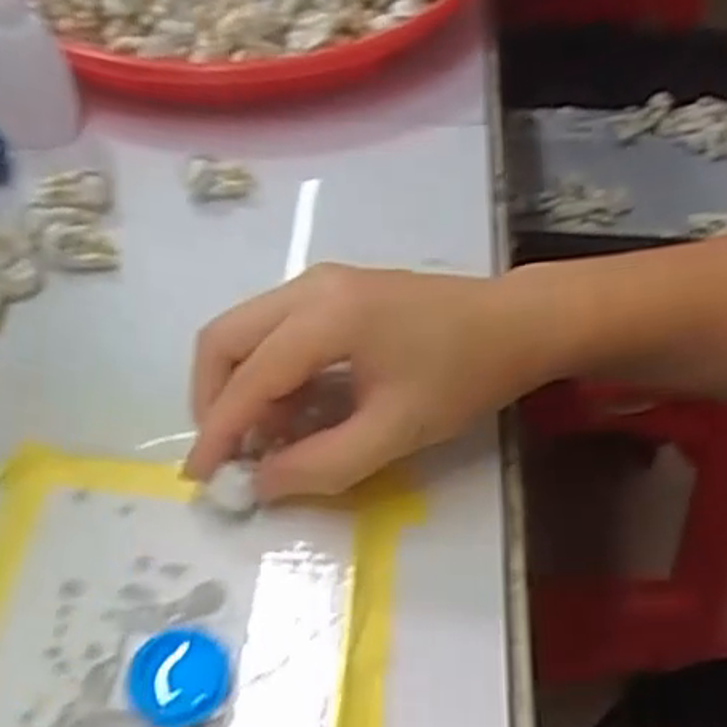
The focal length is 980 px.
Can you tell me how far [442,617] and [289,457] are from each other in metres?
0.07

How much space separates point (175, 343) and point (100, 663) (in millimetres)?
224

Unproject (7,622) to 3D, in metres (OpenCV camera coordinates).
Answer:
(-0.111, 0.080, 0.308)

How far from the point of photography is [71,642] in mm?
303

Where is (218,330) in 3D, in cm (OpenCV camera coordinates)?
(-5.0, -1.1, 33.4)

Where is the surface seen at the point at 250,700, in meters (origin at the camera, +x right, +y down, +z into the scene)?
(-0.033, 0.097, 0.291)

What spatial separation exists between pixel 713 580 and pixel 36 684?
0.83 meters

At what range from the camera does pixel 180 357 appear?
50.3 centimetres

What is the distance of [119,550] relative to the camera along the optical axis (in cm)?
32.4

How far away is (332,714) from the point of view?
0.954ft

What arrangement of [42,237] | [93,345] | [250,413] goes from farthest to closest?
[93,345] → [42,237] → [250,413]

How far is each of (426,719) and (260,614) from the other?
0.06 m

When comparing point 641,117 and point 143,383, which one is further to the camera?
point 641,117

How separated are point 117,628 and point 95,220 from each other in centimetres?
20.5

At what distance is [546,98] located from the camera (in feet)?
3.01

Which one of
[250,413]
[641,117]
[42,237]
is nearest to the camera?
[250,413]

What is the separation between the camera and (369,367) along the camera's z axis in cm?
31.6

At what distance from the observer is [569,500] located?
0.97 metres

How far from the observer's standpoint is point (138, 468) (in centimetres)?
34.6

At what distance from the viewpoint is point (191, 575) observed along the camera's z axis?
0.32 metres

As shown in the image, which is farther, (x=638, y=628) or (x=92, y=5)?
(x=638, y=628)

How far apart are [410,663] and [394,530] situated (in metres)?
0.05
